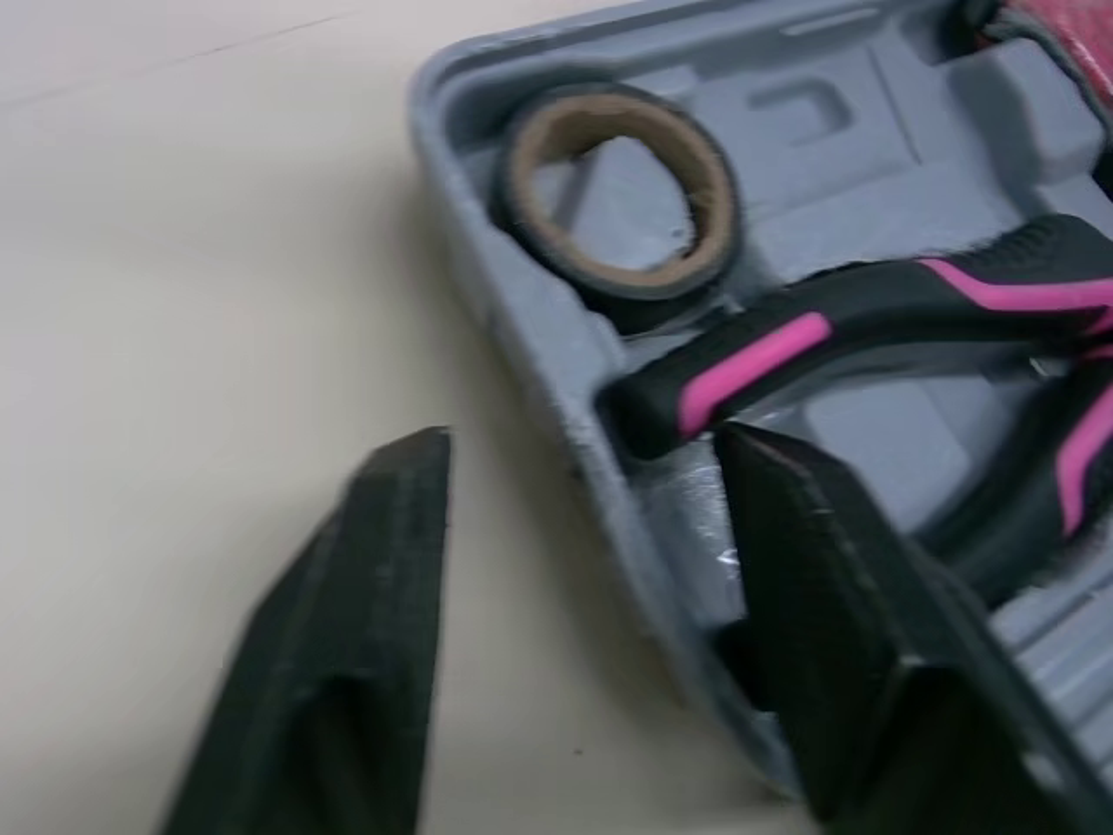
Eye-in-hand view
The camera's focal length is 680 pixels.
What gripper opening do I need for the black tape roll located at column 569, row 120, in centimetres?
4 cm

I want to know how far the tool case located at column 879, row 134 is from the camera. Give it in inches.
5 in

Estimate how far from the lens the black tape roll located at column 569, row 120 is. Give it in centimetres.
11 cm

